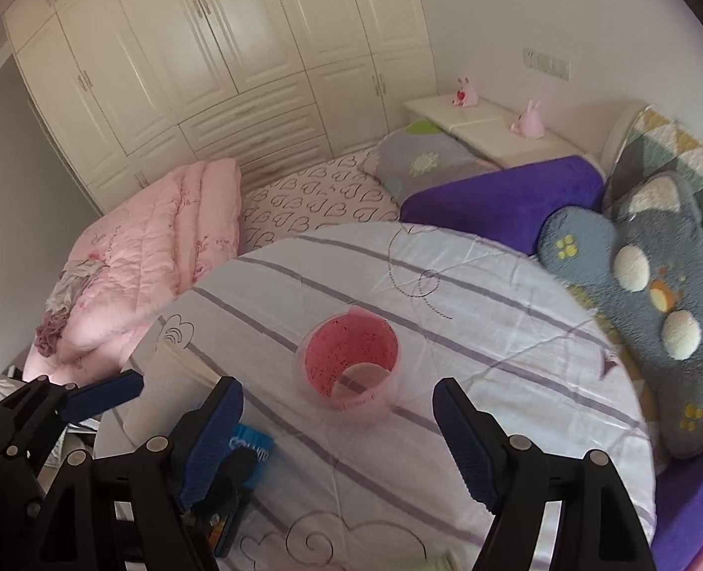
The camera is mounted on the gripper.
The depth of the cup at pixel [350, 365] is 0.245 meters.
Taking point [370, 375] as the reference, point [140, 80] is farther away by 0.903 meters.
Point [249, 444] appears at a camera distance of 0.177 meters.
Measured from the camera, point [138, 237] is 0.895 meters away.
